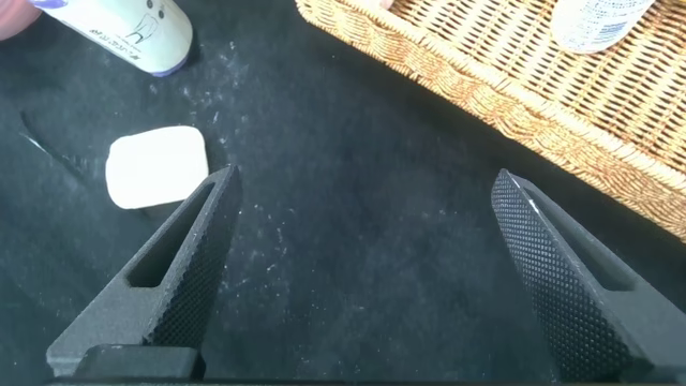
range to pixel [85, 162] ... 321 mm
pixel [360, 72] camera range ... 290 mm
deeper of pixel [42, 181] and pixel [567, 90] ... pixel [42, 181]
